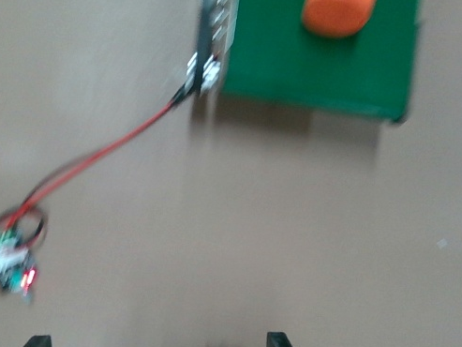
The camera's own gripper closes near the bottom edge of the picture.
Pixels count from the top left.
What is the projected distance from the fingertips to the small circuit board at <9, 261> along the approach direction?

153 mm

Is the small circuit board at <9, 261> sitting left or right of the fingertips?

left

